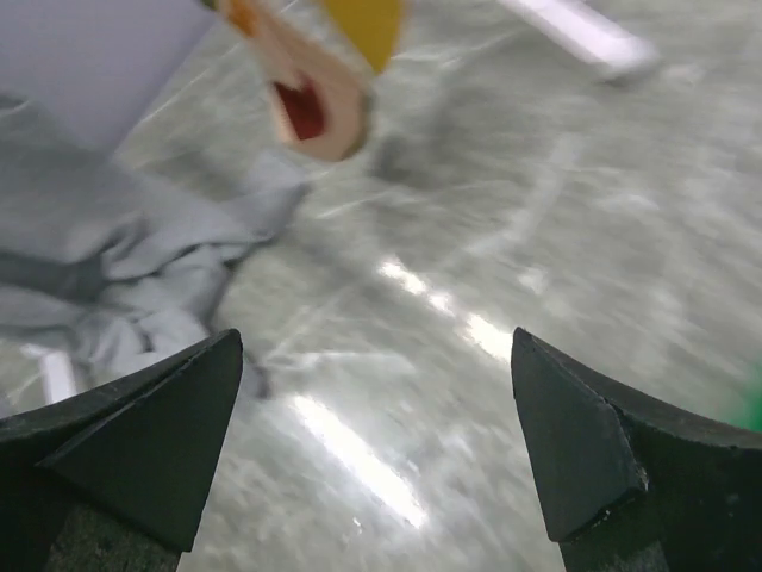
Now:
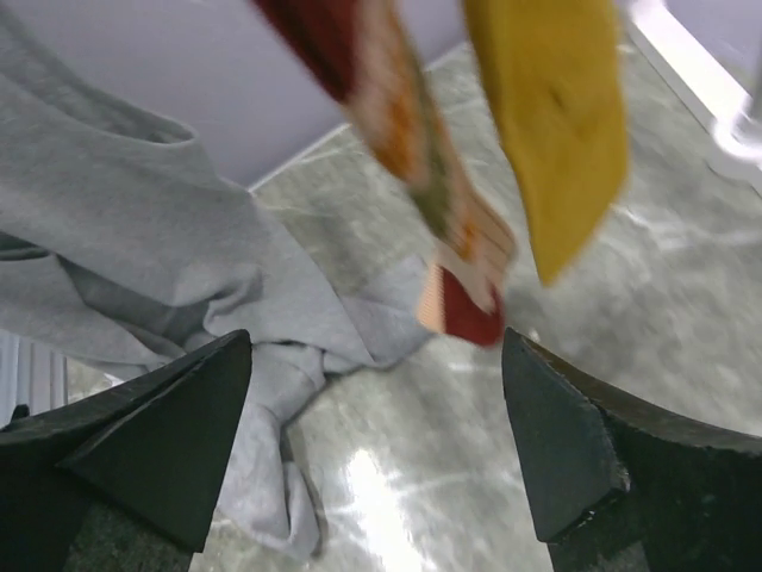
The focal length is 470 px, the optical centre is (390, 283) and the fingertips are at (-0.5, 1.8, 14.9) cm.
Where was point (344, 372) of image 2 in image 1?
[240, 256]
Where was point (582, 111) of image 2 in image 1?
out of view
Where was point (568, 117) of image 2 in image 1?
out of view
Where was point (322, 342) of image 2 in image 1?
[210, 237]
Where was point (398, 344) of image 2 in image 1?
[272, 215]
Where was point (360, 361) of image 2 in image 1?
[248, 241]
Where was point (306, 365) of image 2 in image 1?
[205, 260]
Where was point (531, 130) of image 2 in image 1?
out of view
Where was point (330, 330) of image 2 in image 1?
[213, 227]
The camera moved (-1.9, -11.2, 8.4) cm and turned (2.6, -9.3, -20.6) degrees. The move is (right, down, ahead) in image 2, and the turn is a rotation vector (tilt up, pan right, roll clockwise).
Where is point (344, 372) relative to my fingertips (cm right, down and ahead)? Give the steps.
In image 1: (240, 256)
Lens distortion: small
With the camera's turn undone = (240, 256) rotated by (-2.6, 9.3, 20.6) degrees = (334, 242)
Parallax in y = 242 - 372 = -130 px
Pixels from centre = 242 - 283 = -41 px
Depth = (focal length * move down - pixels from centre * move ahead) / parallax = (470 * (-11.2) - (-41) * 8.4) / (-130) = (-5264 - (-344.4)) / (-130) = -4919.6 / (-130) = 37.8 cm
Right of the camera = (x - centre x) * depth / focal length = (344 - 390) * 37.8 / 470 = -3.7 cm
Down from the camera = (y - centre y) * depth / focal length = (372 - 283) * 37.8 / 470 = 7.2 cm
Offset = (right, down, depth) - fingertips = (-3.7, 7.2, 37.8) - (-0.5, 1.8, 14.9) = (-3.2, 5.4, 22.9) cm
Between the fingers? no
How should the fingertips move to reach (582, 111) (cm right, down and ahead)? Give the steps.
In image 1: out of view, so can't triangulate
Depth by eye: about 15.3 cm
Right of the camera = (x - centre x) * depth / focal length = (582 - 390) * 15.3 / 470 = 6.3 cm
Down from the camera = (y - centre y) * depth / focal length = (111 - 283) * 15.3 / 470 = -5.6 cm
Offset = (right, down, depth) - fingertips = (6.3, -5.6, 15.3) - (-0.5, 1.8, 14.9) = (6.8, -7.4, 0.4) cm
Between the fingers? no
